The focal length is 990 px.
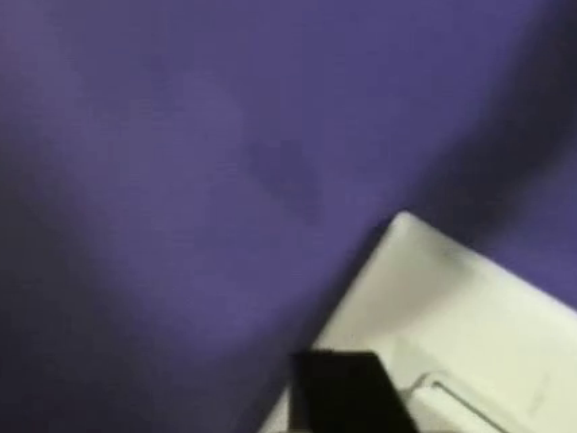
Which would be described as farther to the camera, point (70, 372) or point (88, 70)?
point (88, 70)

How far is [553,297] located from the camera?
19.2 cm

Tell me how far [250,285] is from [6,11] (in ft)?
0.471

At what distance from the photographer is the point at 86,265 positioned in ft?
0.872

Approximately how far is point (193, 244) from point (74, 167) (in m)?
0.054

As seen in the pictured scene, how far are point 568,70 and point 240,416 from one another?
0.326 ft

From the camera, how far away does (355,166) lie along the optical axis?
22.5 cm

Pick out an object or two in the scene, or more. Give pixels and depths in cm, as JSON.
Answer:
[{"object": "light switch", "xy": [568, 370], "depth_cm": 18.4}]

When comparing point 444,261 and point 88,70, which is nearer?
point 444,261

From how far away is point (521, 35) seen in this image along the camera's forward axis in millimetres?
212

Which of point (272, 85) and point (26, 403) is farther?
point (26, 403)

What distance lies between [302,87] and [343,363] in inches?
3.72

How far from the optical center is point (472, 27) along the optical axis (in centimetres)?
21.9

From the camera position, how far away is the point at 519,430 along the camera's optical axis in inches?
7.26

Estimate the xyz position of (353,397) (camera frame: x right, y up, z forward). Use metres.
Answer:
(0.010, -0.027, 0.149)

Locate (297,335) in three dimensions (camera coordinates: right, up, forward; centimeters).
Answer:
(0.2, -2.7, 22.2)

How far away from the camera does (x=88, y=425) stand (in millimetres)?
251

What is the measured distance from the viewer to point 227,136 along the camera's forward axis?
0.249 meters
